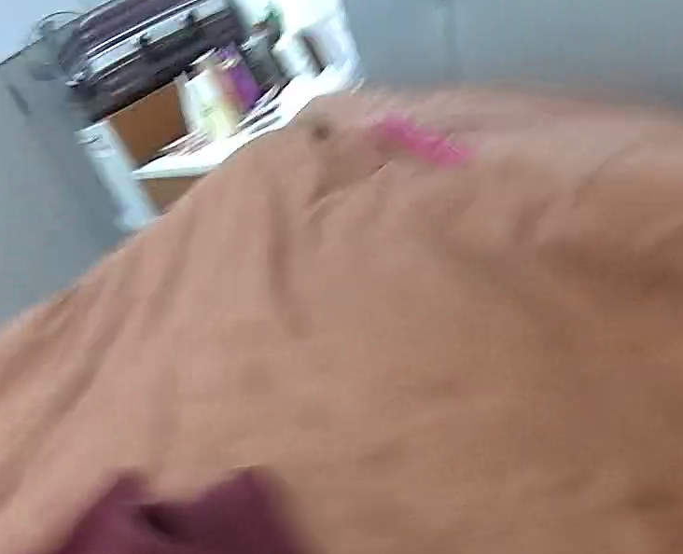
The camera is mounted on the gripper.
Query: Tell me the distance from the viewpoint to the surface at (255, 545).
Result: Roughly 257 mm.
Query: For this image, determine the depth of the surface at (426, 125).
Result: Roughly 663 mm.
Query: Hey, which is nearer the camera, the surface at (179, 129) or the surface at (349, 217)?
Result: The surface at (349, 217).
Query: Which of these two is further from the camera: the surface at (6, 74), the surface at (448, 407)?
Result: The surface at (6, 74).
Query: 200 mm — is the surface at (529, 328) closer than that to the camera?
Result: No.
Query: How far from the surface at (255, 545) is the surface at (349, 217)?
Result: Roughly 296 mm.
